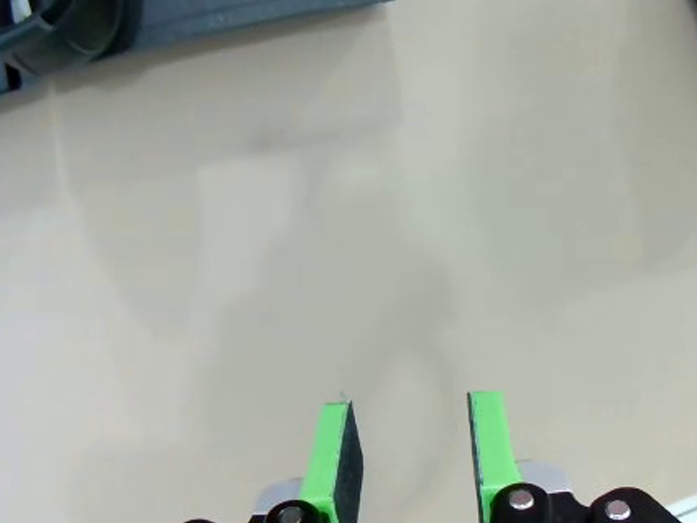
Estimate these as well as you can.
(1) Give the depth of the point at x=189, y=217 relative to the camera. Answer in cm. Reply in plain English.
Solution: Around 36.7 centimetres.
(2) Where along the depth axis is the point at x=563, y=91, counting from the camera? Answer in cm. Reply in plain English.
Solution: I'd say 37.1 centimetres.
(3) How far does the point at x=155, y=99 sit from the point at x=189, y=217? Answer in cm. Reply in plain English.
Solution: I get 7.9 centimetres.
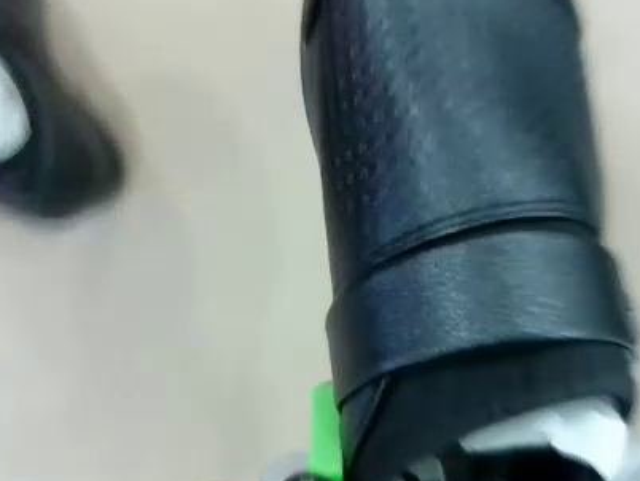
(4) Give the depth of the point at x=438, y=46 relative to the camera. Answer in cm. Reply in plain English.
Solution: Around 11.2 centimetres.
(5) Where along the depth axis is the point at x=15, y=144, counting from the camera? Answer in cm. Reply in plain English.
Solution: I'd say 28.0 centimetres.
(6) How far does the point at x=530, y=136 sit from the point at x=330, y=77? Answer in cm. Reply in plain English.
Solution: I get 4.5 centimetres.
